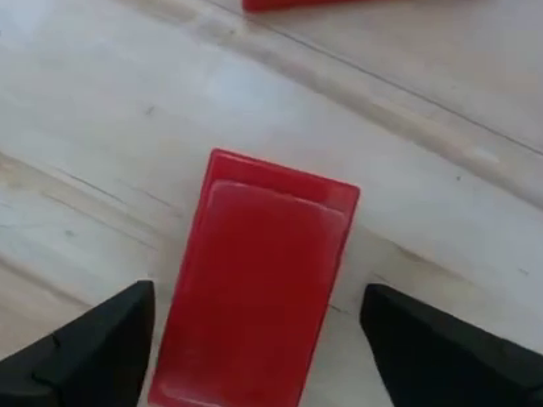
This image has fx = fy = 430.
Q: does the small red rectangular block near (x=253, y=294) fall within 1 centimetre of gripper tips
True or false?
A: false
